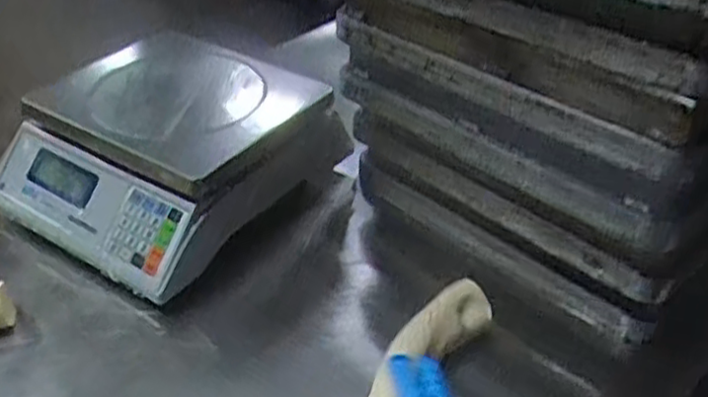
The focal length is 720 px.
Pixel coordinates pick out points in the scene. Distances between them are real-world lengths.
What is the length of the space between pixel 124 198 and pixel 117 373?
0.586 feet

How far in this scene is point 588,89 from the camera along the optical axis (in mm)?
521

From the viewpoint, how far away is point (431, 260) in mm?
802

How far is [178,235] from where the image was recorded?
26.70 inches

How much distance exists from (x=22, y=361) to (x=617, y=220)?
1.749 ft

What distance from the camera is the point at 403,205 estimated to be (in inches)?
32.80

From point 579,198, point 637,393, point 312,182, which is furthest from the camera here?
point 312,182

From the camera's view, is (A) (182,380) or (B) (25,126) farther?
(B) (25,126)

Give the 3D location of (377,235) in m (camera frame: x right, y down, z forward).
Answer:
(0.027, 0.043, 0.833)

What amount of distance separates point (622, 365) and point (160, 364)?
1.418ft

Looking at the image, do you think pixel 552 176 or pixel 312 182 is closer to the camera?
pixel 552 176

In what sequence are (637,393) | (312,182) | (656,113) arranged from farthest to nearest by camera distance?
(312,182)
(637,393)
(656,113)

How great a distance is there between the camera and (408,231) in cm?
81.3

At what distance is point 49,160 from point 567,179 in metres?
0.53

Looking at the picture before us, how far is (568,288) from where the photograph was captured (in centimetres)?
68.0

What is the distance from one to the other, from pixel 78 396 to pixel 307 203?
1.145 ft

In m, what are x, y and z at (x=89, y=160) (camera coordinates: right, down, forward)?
(-0.276, -0.040, 0.745)

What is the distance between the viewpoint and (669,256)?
0.58 metres

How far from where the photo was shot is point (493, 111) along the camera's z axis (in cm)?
62.2

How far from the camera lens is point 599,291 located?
647mm

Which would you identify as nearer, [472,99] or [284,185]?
[472,99]

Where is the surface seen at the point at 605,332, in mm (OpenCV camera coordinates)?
(235, 125, 677)

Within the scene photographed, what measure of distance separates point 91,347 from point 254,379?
6.21 inches
